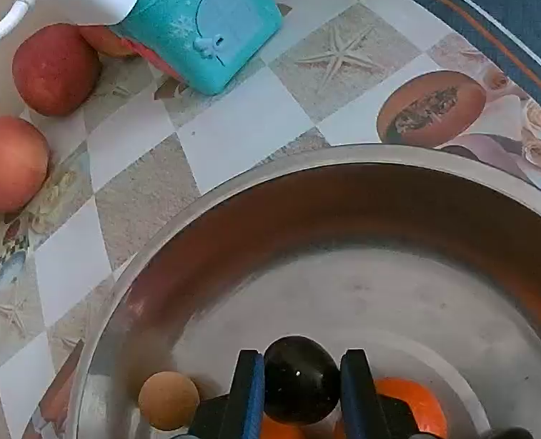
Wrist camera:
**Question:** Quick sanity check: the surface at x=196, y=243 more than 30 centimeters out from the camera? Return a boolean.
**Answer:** False

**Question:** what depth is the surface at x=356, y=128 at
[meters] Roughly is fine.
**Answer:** 0.20 meters.

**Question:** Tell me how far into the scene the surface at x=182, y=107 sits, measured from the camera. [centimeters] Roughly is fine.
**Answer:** 26 centimeters.

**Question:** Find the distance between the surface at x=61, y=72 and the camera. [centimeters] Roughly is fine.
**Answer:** 30 centimeters.

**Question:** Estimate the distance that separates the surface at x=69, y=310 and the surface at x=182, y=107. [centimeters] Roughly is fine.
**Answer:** 14 centimeters.

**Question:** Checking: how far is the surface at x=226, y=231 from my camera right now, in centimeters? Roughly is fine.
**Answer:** 18 centimeters.

